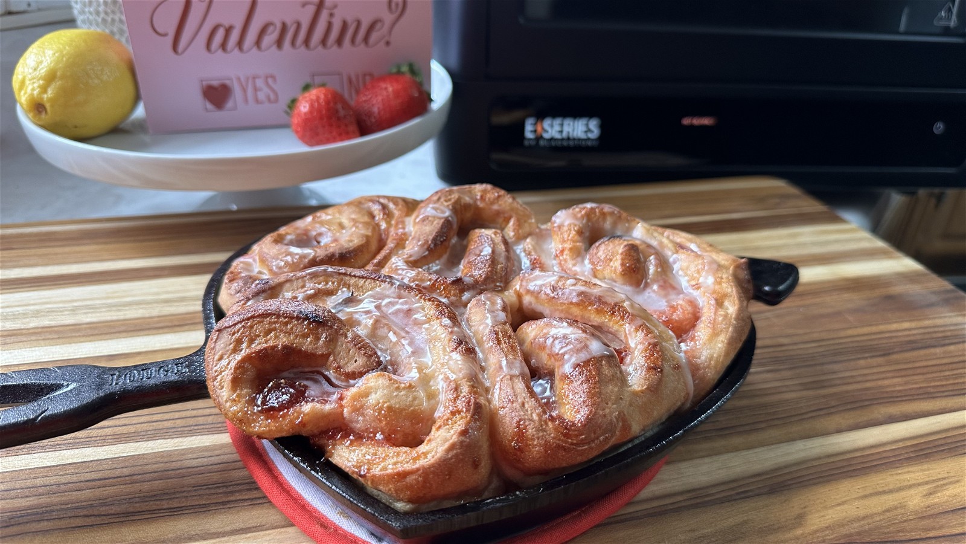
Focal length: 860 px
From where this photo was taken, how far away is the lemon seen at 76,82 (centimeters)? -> Approximately 49.6 cm.
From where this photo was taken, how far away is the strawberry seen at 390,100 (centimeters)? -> Approximately 52.2 cm.
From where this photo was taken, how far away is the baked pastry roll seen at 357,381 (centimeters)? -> Approximately 32.1 cm.
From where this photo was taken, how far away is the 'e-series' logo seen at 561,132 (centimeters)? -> Approximately 58.1 cm.
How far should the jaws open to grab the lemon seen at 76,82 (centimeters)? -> Approximately 6.4 cm.
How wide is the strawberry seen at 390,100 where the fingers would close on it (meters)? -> Approximately 0.032 m.
